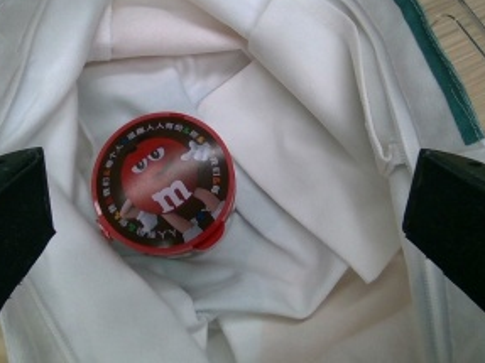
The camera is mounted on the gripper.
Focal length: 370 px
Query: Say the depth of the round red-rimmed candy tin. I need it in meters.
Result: 0.159 m.
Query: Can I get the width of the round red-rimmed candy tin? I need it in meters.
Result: 0.063 m.
